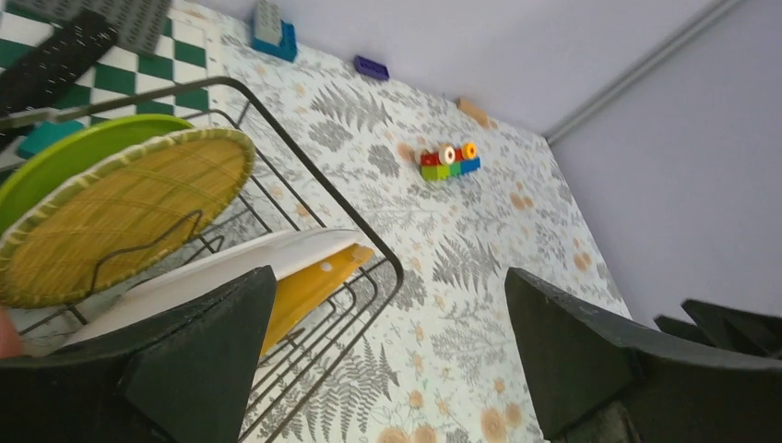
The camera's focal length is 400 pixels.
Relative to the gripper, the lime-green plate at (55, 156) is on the left.
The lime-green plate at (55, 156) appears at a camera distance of 0.215 m.
